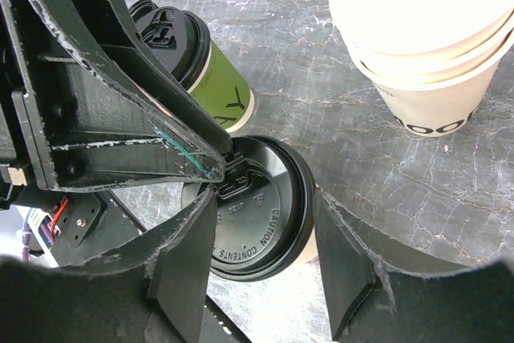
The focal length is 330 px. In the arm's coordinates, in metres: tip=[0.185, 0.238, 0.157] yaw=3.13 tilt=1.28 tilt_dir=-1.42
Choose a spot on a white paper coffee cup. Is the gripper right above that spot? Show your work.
White paper coffee cup: pixel (432, 108)
Spot straight below the gripper: (291, 209)
Offset right in the picture ~ 0.076 m
Offset up in the picture ~ 0.063 m
Picture right, in the arm's axes = (cos(yaw), sin(yaw)) = (cos(3.13), sin(3.13)) = (-1.000, 0.012)
Picture up, in the arm's axes = (-sin(yaw), cos(yaw)) = (-0.012, -1.000)
Move = offset right * picture right + offset up * picture up = 0.076 * (-1.000, 0.012) + 0.063 * (-0.012, -1.000) = (-0.077, -0.062) m
New position = tip + move = (0.185, 0.238) + (-0.077, -0.062) = (0.108, 0.176) m
Distance to move = sqrt((-0.077)**2 + (-0.062)**2) = 0.099 m
Lined up (within 0.02 m)? 0.099 >= 0.02, so no
